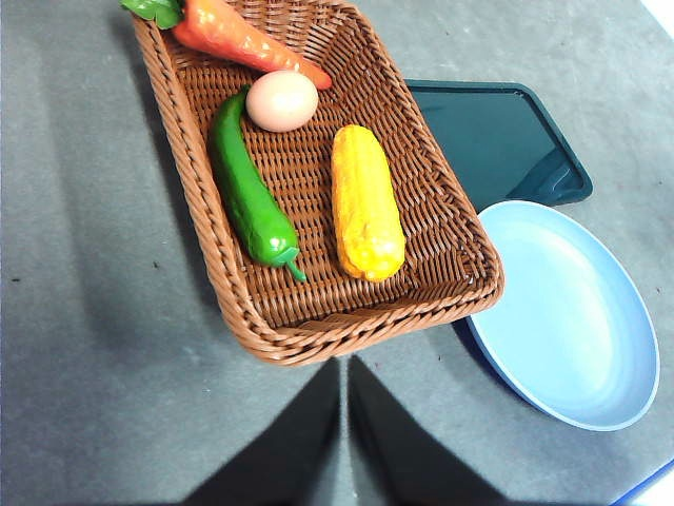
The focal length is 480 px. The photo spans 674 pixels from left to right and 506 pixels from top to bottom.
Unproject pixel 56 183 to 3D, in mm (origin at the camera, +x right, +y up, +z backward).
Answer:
(-187, 45, -313)

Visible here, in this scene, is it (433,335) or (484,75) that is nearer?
(433,335)

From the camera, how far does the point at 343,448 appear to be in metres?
0.30

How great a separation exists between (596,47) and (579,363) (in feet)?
1.91

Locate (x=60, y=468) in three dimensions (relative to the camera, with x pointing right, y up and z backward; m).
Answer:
(-0.143, -0.108, -0.241)

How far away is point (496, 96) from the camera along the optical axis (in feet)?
1.85

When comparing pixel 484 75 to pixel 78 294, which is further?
pixel 484 75

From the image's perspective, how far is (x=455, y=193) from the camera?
354mm

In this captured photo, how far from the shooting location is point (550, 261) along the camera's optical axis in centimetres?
45.9

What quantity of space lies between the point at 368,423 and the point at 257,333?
0.17 meters

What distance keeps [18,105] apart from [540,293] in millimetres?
436

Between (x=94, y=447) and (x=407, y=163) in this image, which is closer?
(x=94, y=447)

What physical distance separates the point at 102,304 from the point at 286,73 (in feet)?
0.69

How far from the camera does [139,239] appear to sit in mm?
315

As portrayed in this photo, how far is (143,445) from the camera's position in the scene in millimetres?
259

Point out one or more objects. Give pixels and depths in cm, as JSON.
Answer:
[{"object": "plate", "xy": [568, 316], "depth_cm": 43.1}, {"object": "basket", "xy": [441, 200], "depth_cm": 36.0}]

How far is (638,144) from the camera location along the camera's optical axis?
0.65m

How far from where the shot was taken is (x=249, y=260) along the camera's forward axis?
32.3 cm
